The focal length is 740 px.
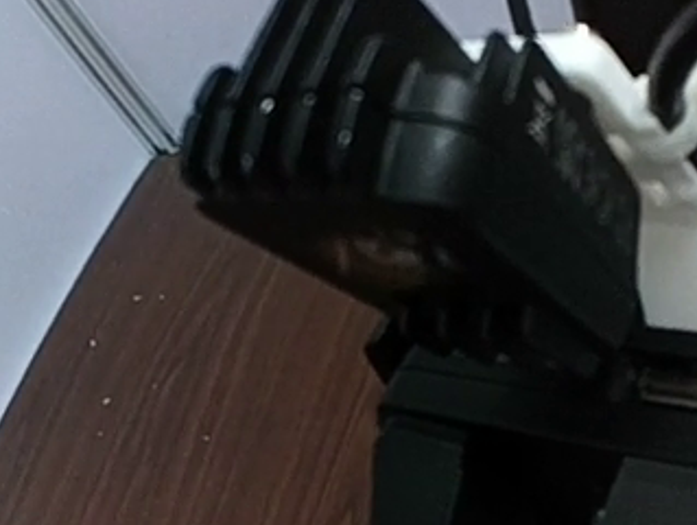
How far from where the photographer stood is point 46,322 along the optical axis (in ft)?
2.456

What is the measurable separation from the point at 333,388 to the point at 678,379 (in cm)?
36.1

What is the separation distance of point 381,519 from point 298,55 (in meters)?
0.085

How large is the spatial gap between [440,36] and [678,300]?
0.067m

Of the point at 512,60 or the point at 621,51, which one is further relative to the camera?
the point at 621,51

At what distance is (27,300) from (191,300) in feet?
0.788

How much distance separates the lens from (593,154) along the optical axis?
75 millimetres

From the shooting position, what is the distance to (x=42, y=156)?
0.767 meters

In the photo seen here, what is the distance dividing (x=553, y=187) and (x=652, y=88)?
0.019 meters

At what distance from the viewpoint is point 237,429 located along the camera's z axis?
48.1cm

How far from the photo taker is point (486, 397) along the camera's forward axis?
0.123 metres

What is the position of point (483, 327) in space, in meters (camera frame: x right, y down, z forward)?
(0.016, 0.007, 0.083)

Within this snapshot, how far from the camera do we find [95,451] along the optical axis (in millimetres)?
547

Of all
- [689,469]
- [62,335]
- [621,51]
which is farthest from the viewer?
[62,335]

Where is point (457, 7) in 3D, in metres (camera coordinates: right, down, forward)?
(0.094, -0.233, 0.639)

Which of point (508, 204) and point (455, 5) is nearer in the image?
point (508, 204)

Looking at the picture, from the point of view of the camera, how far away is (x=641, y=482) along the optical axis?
0.099 metres

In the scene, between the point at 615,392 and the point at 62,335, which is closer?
the point at 615,392

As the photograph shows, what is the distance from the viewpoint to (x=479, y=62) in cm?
6.6

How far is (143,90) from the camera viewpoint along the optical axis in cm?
86.4

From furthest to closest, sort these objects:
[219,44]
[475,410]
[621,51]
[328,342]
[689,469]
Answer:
[219,44], [328,342], [621,51], [475,410], [689,469]

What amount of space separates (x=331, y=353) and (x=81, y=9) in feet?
1.828

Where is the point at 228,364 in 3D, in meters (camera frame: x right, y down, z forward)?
(-0.088, 0.073, 0.529)
